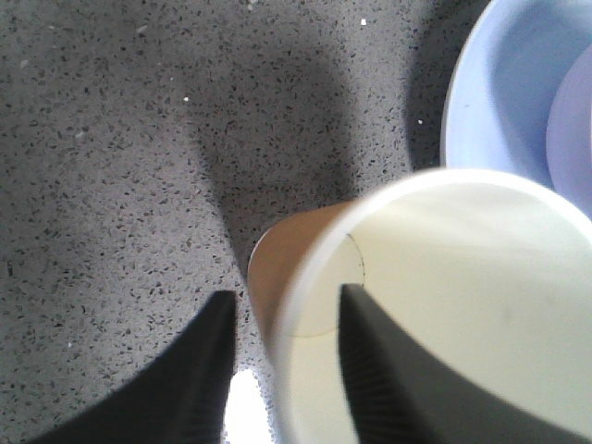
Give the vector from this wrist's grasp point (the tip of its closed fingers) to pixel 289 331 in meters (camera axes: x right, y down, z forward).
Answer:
(0.000, 0.000, -0.016)

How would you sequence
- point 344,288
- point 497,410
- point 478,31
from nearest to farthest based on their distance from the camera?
point 497,410
point 344,288
point 478,31

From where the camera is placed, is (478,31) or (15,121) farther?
(478,31)

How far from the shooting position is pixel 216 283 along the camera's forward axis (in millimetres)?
220

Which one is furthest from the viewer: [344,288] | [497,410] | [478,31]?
[478,31]

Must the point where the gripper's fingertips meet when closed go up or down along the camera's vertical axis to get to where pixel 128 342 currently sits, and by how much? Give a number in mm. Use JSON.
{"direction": "down", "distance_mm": 35}

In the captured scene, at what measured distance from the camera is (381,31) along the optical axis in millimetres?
237

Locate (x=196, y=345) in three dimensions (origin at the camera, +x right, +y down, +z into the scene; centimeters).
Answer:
(-1.7, 2.8, 8.8)

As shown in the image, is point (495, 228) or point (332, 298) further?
point (332, 298)

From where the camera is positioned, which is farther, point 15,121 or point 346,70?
point 346,70

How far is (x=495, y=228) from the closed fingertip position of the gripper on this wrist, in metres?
0.06

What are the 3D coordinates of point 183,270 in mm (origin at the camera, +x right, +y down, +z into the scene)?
(-49, 33, 217)

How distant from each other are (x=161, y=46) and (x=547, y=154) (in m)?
0.20

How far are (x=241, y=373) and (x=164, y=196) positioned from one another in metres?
0.09

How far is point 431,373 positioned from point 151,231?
164 mm

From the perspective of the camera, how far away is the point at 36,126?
0.21 meters

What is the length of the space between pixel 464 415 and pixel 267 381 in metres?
0.17

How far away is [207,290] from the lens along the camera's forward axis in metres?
0.22

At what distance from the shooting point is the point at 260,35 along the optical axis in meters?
0.23

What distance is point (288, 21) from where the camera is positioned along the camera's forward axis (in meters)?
0.23

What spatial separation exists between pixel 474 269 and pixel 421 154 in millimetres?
110

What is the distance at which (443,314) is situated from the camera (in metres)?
0.16

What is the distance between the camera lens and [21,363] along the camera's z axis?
0.664 ft

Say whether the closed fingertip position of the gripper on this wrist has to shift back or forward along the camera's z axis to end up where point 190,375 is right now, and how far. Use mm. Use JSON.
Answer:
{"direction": "back", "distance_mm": 40}

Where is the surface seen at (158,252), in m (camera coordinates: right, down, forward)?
(-0.060, 0.024, 0.215)

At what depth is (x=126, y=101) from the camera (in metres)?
0.21

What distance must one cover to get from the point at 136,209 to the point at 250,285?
64 mm
